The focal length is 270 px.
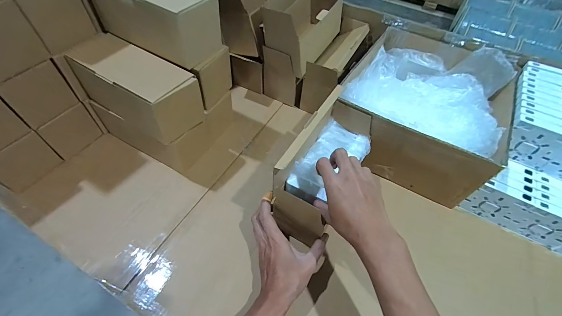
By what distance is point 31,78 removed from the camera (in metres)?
0.449

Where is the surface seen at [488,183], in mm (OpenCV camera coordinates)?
(381, 47, 487)

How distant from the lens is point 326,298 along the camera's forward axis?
0.430 m

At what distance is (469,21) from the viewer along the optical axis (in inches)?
87.06

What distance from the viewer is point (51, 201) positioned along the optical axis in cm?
56.2

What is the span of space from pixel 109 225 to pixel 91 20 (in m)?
0.383

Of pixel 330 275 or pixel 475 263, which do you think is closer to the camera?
pixel 330 275

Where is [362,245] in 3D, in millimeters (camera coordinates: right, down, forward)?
(96, 103, 317)

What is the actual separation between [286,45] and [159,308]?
540 mm

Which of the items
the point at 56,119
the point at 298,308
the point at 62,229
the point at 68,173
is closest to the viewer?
the point at 298,308

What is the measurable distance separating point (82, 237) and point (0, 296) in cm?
108.4

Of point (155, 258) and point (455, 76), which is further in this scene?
point (455, 76)

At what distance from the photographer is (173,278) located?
1.442 ft

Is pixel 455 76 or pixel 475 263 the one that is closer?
pixel 475 263

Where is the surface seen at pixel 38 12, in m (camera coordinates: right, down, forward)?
(-0.387, -0.232, 0.425)

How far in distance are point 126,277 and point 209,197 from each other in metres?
0.188

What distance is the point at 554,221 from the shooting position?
0.464m

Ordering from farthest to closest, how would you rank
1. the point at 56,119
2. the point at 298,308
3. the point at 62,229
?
1. the point at 56,119
2. the point at 62,229
3. the point at 298,308

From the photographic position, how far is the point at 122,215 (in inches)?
19.49

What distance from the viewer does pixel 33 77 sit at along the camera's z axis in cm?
45.0

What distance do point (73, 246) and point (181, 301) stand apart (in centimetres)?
21.2

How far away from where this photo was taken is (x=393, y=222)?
71.1 centimetres

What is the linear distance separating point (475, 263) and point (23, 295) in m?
1.583
